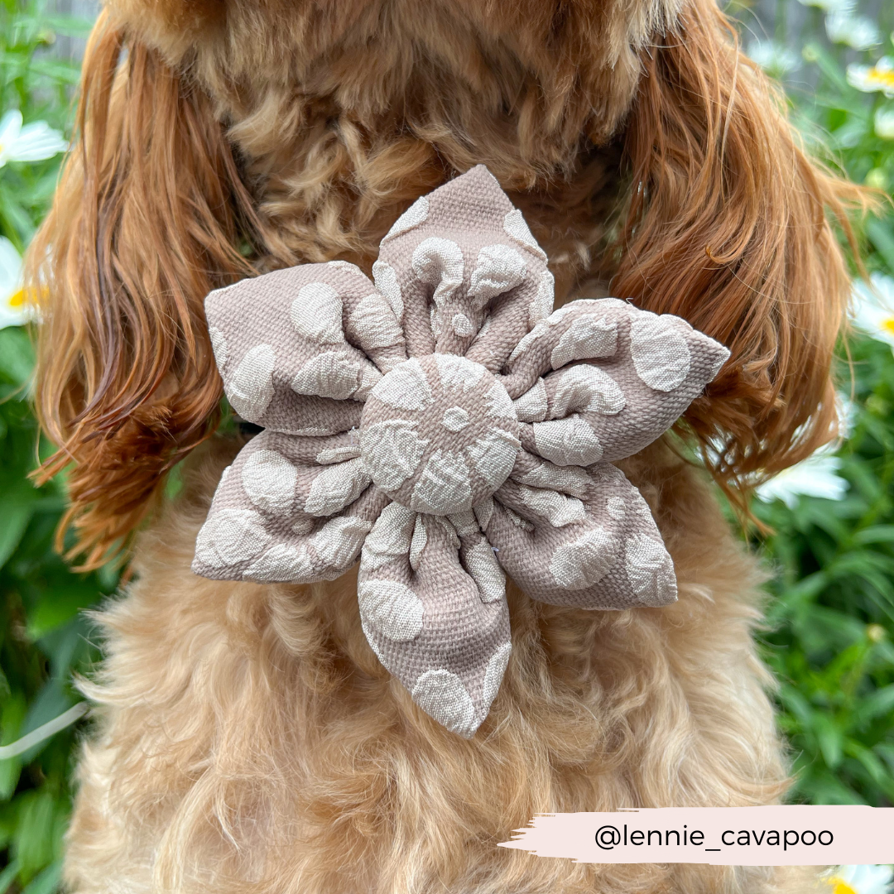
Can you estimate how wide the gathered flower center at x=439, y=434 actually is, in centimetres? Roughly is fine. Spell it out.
Three centimetres.
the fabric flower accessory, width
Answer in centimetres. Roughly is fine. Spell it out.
Eleven centimetres.
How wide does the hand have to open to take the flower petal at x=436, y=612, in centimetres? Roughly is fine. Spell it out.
Three centimetres.
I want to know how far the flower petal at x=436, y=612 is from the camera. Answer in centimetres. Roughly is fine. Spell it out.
Twenty-six centimetres.
